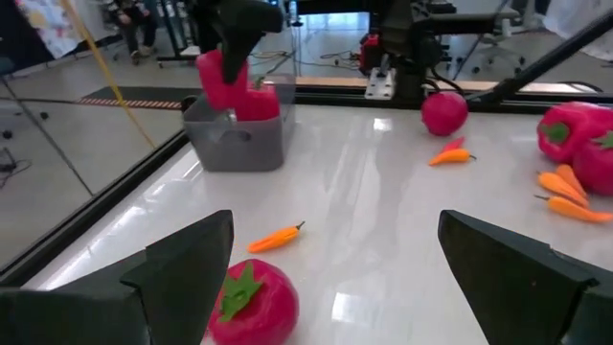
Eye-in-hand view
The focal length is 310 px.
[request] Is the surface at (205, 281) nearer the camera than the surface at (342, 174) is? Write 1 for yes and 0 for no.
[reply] 1
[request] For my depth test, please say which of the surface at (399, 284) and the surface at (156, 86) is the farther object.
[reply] the surface at (156, 86)
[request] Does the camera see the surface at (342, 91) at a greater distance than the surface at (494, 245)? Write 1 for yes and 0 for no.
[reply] 1
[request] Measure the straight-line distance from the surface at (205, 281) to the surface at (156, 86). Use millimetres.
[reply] about 4228 mm
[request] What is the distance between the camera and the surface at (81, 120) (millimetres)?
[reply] about 3072 mm
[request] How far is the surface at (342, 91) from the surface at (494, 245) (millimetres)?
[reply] about 620 mm
